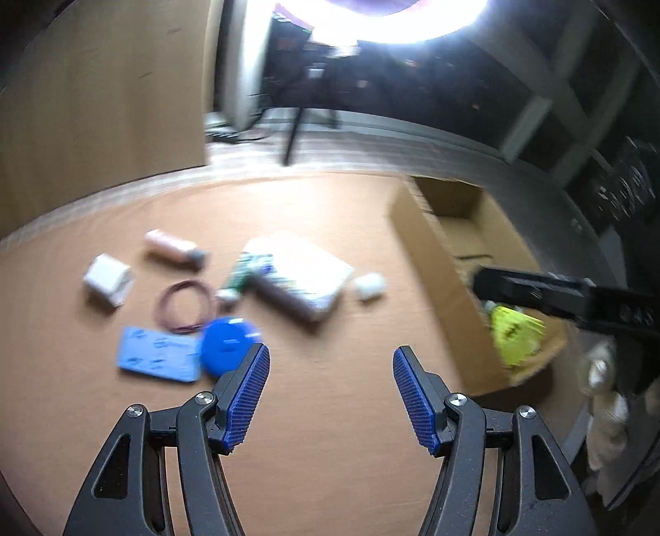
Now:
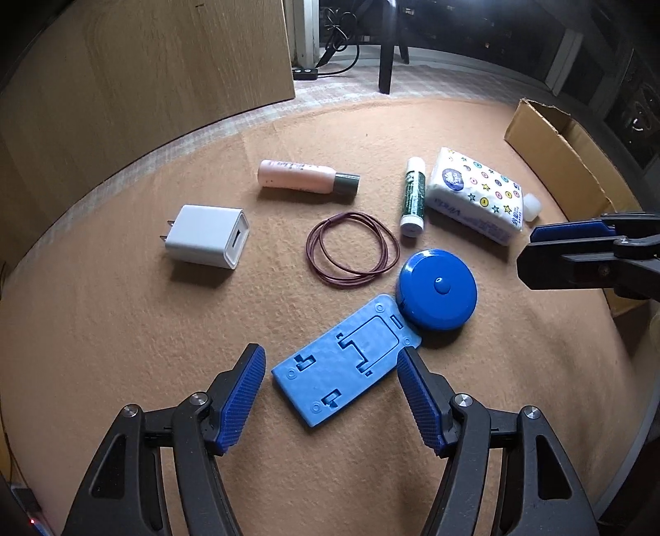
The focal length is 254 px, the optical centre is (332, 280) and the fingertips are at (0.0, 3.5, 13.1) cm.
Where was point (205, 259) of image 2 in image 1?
[103, 295]
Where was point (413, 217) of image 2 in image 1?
[226, 291]
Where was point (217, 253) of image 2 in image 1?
[106, 295]
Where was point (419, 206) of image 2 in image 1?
[235, 283]
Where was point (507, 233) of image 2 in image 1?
[307, 313]
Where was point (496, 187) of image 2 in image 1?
[309, 272]
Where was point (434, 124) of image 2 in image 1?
[312, 200]
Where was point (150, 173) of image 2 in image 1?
[93, 213]
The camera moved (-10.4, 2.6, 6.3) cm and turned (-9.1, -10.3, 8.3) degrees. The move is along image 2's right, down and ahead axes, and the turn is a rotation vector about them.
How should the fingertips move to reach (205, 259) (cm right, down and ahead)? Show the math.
Match in image 1: (103, 295)
Lens distortion: too large to triangulate
Estimated depth ≈ 14.2 cm
Right of the camera ≈ -7.8 cm
Down from the camera ≈ -1.2 cm
Offset = (right, down, depth) − fingertips = (-7.8, -1.2, 14.2) − (0.0, 3.5, 13.1) = (-7.8, -4.7, 1.1) cm
Between the fingers? no
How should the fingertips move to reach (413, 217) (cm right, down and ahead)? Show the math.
Match in image 1: (226, 291)
Lens distortion: too large to triangulate
Estimated depth ≈ 15.1 cm
Right of the camera ≈ 5.1 cm
Down from the camera ≈ -4.0 cm
Offset = (right, down, depth) − fingertips = (5.1, -4.0, 15.1) − (0.0, 3.5, 13.1) = (5.1, -7.5, 2.0) cm
Between the fingers? no
